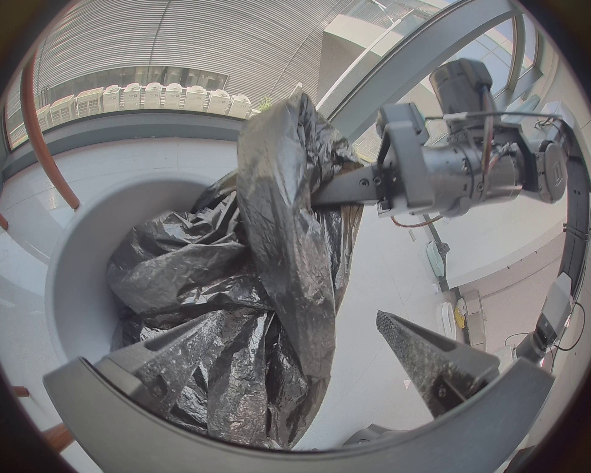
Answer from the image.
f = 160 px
What's the distance from my viewpoint to the spot at x=359, y=97?
~54 centimetres
Ranking the spot at x=425, y=273 and the spot at x=374, y=222 by distance from the camera, which comes out farther?
the spot at x=425, y=273
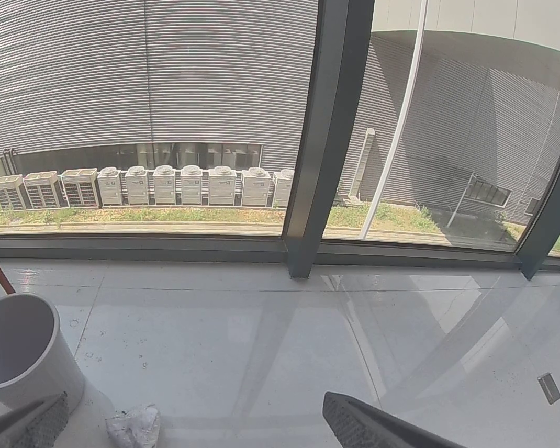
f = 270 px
What's the distance from my viewpoint to the spot at x=318, y=85?
~75 centimetres
Ranking the spot at x=81, y=365 and the spot at x=331, y=54 by distance from the camera, which comes out farther?
the spot at x=331, y=54
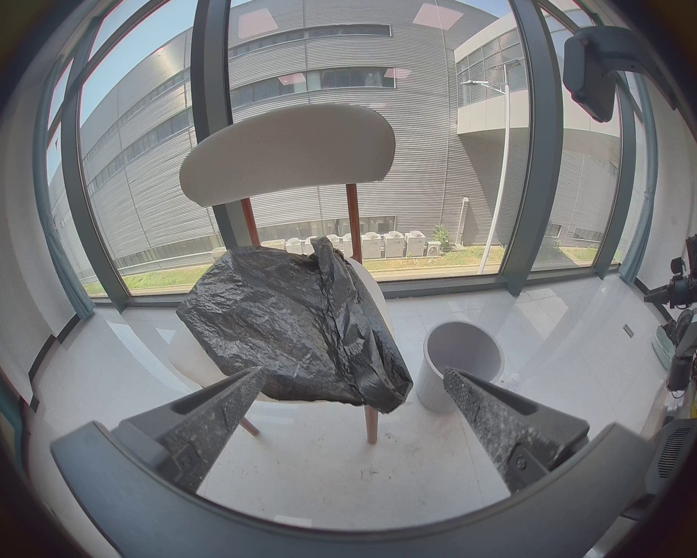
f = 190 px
What's the distance from my viewpoint to the spot at x=305, y=262?
~34 centimetres
Ranking the spot at x=253, y=249 and the spot at x=238, y=433 by distance from the camera, which comes out farther?
the spot at x=238, y=433
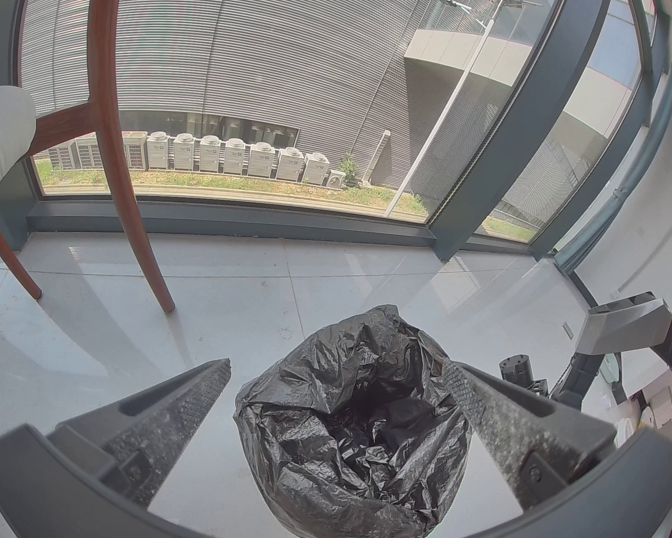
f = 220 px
What's the distance from my viewpoint to the spot at x=241, y=362?
~40 centimetres
Ranking the spot at x=355, y=119 and the spot at x=322, y=83 by distance from the camera, which comes out farther?
the spot at x=355, y=119
